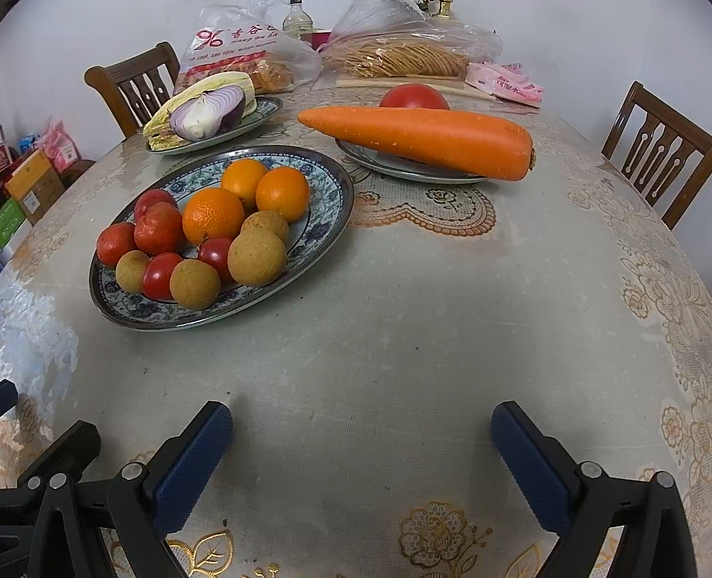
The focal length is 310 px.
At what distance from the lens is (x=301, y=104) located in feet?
1.245

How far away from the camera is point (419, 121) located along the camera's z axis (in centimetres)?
18.3

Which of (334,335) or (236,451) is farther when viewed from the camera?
(334,335)

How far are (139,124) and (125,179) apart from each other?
1.690ft

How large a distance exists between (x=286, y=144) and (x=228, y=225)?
169mm

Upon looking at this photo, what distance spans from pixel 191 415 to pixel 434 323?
0.379 feet

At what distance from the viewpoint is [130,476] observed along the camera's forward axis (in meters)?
0.053

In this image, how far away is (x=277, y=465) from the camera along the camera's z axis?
0.322ft

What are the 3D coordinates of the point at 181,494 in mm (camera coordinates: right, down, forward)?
(-47, 53, 59)

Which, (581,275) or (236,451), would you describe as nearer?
(236,451)

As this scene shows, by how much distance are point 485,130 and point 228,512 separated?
238mm

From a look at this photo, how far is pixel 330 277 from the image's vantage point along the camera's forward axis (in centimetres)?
15.8

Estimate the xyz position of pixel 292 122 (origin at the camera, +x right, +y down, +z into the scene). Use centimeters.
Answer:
(-7.5, -19.8, 32.5)

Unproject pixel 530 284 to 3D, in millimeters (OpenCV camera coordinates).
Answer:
(98, -4, 155)

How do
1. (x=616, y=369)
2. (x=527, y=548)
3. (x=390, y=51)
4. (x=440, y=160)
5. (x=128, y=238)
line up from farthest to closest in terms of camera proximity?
(x=390, y=51)
(x=440, y=160)
(x=128, y=238)
(x=616, y=369)
(x=527, y=548)

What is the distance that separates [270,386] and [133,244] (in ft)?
0.390

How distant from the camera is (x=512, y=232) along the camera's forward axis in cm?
18.6

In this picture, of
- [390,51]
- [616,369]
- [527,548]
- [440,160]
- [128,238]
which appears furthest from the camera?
[390,51]

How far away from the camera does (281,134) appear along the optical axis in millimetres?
299

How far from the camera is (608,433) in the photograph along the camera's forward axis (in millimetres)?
96

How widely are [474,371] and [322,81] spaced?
560 mm

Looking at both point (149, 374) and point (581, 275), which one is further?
point (581, 275)

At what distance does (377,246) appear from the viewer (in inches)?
6.82
